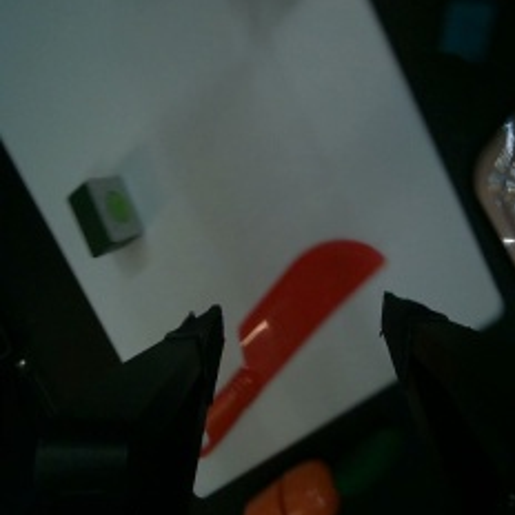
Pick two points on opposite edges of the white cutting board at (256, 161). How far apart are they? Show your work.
Actual span ≈ 27.5 cm
Edges: (69, 262), (403, 83)
Span in the image = √((403 - 69)² + (262 - 83)²) = 379 px
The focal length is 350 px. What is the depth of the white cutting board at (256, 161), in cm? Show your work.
Depth = focal length · actual span / span in the image = 350 · 27.5 / 379 = 25.4 cm
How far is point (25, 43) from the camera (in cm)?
25.7
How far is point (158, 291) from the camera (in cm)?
27.5
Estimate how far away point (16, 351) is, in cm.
31.6
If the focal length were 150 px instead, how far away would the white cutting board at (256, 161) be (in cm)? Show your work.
Depth = focal length · actual span / span in the image = 150 · 27.5 / 379 = 10.9 cm
